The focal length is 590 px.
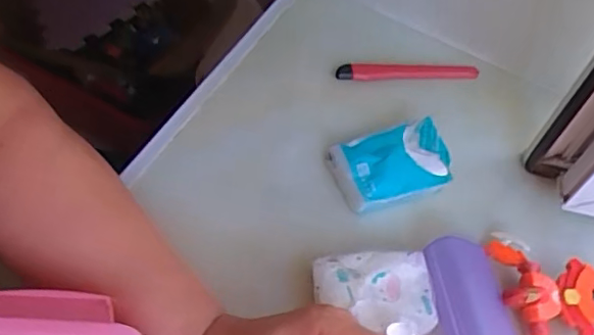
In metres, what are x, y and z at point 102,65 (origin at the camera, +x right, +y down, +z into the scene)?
(-0.437, -0.228, 1.338)

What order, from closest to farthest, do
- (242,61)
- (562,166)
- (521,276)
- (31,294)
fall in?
(31,294)
(521,276)
(562,166)
(242,61)

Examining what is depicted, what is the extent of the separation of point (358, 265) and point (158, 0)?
1111 millimetres

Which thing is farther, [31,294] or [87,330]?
[31,294]

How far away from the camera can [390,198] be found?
0.42m

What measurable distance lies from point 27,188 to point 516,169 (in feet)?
1.16

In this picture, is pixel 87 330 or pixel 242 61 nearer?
pixel 87 330

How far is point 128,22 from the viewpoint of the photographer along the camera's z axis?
1.35 metres

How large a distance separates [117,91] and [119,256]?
1075mm

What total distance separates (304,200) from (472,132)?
0.15 meters

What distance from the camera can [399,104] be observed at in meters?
0.48

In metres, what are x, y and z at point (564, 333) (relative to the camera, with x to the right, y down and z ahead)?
(0.179, 0.111, 0.398)

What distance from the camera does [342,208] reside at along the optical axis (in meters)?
0.43

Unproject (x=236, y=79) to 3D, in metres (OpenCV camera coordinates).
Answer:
(-0.051, -0.074, 0.497)

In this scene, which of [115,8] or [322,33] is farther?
[115,8]

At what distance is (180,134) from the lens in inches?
18.10

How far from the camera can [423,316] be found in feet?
1.21

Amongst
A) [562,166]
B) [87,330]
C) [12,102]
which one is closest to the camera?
[87,330]

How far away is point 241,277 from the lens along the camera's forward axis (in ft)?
1.29

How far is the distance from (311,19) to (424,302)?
298mm

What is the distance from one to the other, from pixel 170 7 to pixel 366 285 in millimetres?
1110

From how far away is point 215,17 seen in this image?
1323mm

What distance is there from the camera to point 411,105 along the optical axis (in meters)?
0.48
